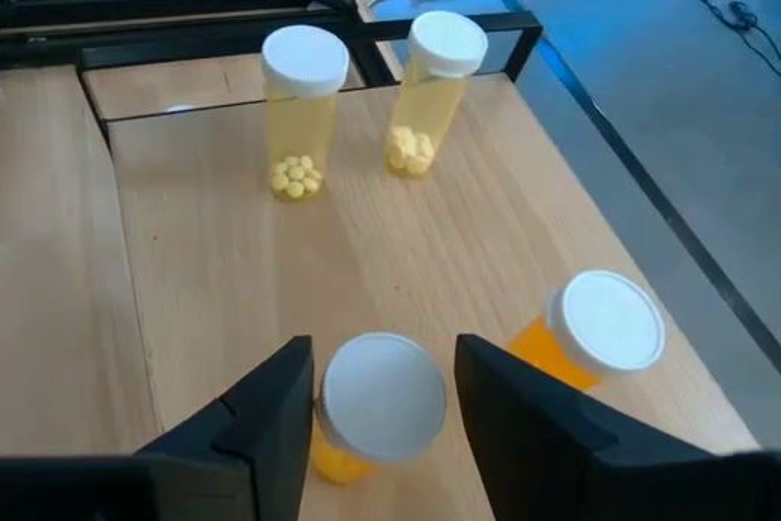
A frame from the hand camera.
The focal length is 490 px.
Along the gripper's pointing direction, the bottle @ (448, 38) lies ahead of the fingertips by 8.3 cm.
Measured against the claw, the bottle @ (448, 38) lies right.
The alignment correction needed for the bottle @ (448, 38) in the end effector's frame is 2.3 cm right and 7.2 cm up.
